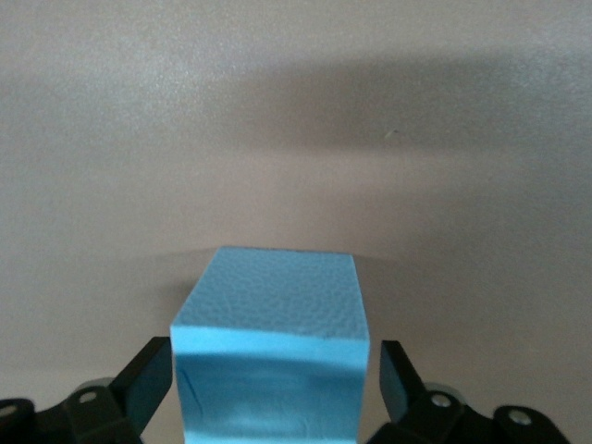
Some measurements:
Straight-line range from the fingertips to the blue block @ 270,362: 62 millimetres.
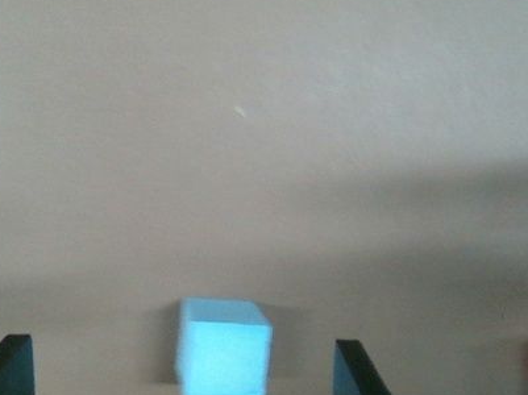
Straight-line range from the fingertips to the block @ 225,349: 207 millimetres.
